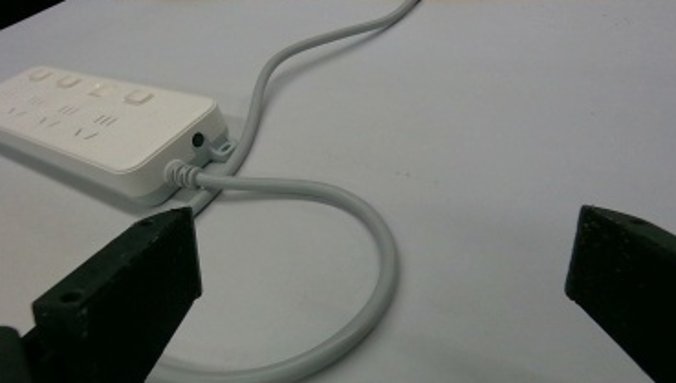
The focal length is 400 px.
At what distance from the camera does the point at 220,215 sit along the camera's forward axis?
203 millimetres

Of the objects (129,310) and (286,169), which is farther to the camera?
(286,169)

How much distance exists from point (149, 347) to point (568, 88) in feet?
0.815

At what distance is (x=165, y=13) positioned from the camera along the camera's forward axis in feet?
1.568

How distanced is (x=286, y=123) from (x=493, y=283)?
0.161 m

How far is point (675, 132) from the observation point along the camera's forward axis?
0.623 ft

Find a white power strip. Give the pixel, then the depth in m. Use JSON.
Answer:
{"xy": [96, 127], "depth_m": 0.235}

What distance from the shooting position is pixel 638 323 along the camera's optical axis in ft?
0.245

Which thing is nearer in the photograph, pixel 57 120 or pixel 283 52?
pixel 57 120

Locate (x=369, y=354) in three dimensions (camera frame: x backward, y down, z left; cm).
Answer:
(-13.8, 5.7, -1.1)

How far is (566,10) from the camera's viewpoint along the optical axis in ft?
1.004

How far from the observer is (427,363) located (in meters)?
0.132

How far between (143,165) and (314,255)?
9.9 cm

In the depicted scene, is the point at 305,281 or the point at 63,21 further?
the point at 63,21

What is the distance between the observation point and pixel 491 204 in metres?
0.177

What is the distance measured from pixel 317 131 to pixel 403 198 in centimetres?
8.0

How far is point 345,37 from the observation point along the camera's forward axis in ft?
1.028

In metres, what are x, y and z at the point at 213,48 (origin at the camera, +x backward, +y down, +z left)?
(-0.369, -0.132, 0.115)
